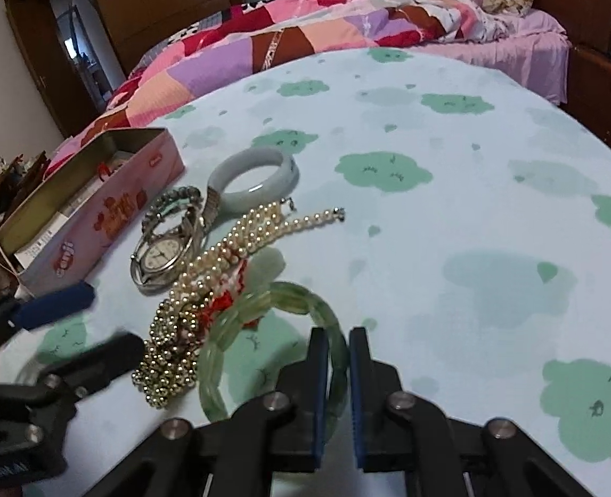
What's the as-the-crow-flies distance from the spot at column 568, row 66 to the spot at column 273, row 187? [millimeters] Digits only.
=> 1392
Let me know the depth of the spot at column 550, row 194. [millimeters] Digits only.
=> 159
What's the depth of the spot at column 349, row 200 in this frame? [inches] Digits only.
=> 8.2
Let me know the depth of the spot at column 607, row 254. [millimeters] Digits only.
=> 118
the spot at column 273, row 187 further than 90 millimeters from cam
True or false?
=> true
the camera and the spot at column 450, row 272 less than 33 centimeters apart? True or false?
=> true
